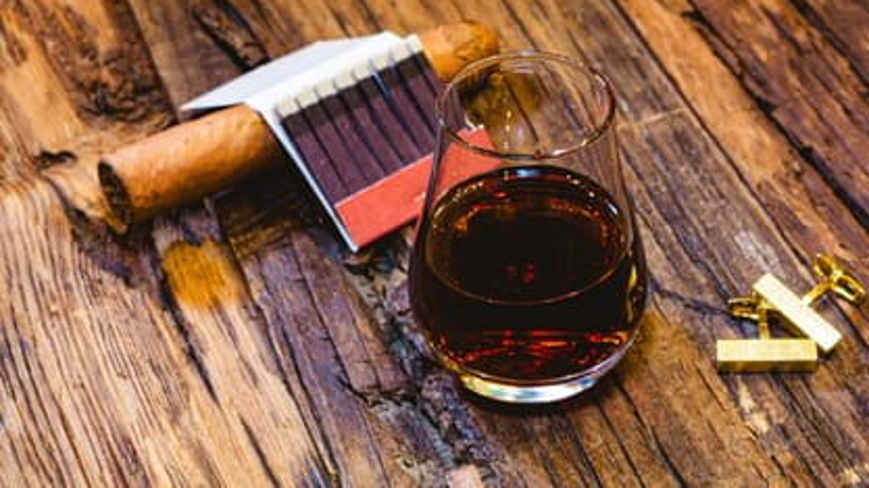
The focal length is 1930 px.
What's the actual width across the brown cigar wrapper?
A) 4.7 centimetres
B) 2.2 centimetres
B
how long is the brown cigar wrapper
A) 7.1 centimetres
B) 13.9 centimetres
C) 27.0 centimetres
B
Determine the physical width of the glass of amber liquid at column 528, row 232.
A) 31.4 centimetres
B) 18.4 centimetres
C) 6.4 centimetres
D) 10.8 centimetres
C
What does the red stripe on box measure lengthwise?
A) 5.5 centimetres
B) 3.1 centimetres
A
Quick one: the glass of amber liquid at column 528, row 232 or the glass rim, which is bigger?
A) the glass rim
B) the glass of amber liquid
B
